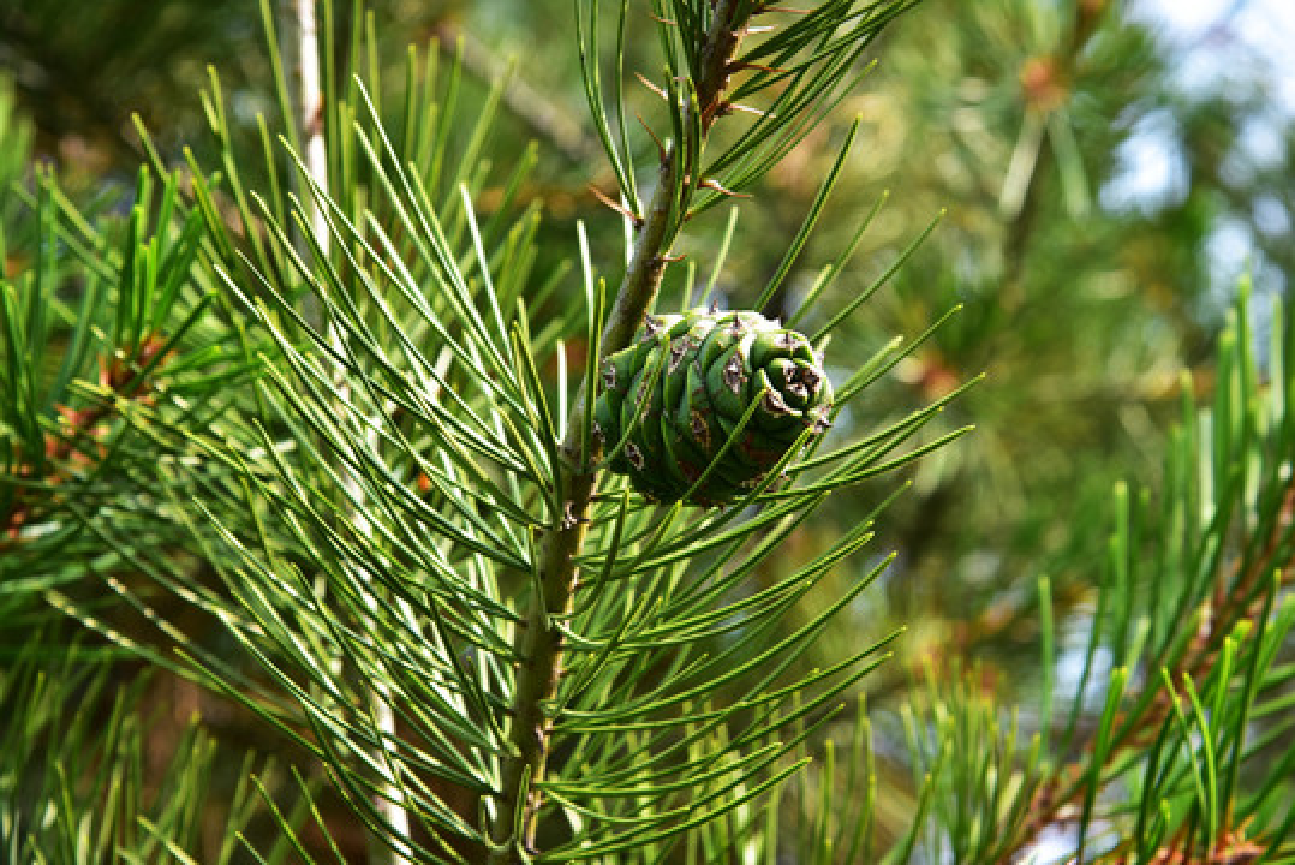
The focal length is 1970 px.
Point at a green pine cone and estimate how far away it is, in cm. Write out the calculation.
Location: (707, 404)
Edge pixels: (599, 438), (820, 368)
Size in pixels = √((820 - 599)² + (438 - 368)²) = 232 px
True size ≈ 6.0 cm
Depth = focal length × true size / size in pixels = 1970 × 6.0 / 232 = 50.9 cm
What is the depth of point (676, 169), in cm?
51.8
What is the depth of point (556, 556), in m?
0.544
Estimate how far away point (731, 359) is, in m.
0.505
